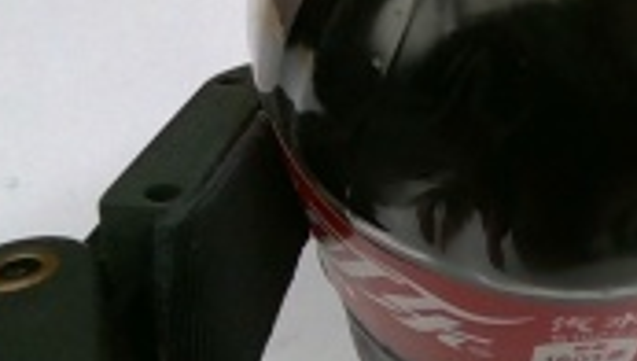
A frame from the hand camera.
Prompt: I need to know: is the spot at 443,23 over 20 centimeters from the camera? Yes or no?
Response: No

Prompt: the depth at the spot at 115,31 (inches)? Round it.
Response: 10 inches

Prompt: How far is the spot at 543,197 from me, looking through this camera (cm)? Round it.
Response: 6 centimeters

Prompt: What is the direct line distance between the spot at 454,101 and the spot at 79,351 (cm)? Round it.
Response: 3 centimeters

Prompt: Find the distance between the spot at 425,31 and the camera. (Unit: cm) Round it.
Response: 7 centimeters

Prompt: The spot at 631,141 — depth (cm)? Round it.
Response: 6 centimeters

